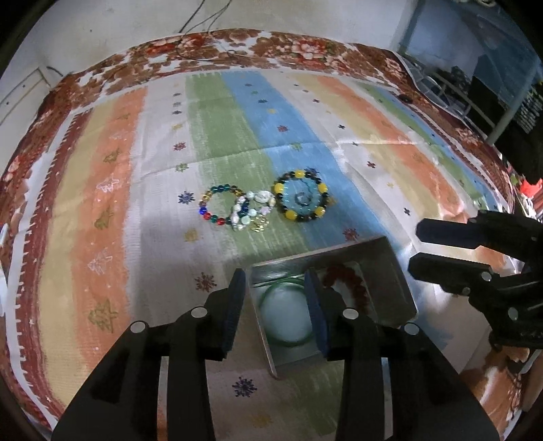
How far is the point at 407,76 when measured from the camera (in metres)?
0.81

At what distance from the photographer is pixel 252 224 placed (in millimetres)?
257

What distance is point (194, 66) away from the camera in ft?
1.69

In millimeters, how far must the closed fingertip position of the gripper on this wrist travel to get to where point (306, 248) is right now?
126

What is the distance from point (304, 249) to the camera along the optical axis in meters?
0.25

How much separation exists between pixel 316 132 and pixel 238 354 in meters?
0.39

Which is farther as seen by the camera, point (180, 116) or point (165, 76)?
point (165, 76)

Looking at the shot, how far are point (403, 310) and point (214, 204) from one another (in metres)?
0.25

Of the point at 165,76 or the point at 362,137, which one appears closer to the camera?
the point at 362,137

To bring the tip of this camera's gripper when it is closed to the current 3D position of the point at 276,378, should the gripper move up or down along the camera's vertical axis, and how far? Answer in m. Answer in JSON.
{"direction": "down", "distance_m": 0.117}

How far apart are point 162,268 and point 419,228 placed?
0.25 metres

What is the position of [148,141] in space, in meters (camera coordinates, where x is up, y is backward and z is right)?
(0.150, -0.304, -0.229)

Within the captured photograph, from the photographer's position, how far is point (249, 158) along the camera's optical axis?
310 mm

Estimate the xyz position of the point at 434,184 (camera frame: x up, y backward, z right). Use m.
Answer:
(0.094, -0.374, 0.370)

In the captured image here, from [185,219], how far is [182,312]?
0.11 metres

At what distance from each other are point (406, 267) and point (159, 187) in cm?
36.1

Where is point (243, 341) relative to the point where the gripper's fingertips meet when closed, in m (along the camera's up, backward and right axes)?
(-0.080, -0.050, -0.031)

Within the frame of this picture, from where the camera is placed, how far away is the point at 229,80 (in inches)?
18.38

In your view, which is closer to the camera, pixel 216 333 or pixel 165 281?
pixel 216 333

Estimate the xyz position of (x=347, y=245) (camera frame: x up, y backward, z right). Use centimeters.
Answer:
(-1.9, -18.0, 6.4)

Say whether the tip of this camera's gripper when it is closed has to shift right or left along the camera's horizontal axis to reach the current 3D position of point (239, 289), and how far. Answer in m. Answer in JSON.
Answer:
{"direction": "left", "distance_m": 0.018}

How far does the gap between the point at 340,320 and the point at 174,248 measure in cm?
20.3

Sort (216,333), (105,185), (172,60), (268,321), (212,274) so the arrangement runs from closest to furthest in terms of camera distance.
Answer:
(216,333), (268,321), (212,274), (105,185), (172,60)

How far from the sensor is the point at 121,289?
17.8 centimetres

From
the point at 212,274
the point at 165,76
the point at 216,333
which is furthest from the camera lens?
the point at 165,76

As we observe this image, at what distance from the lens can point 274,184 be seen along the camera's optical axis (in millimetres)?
293

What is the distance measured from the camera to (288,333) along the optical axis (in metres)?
0.19
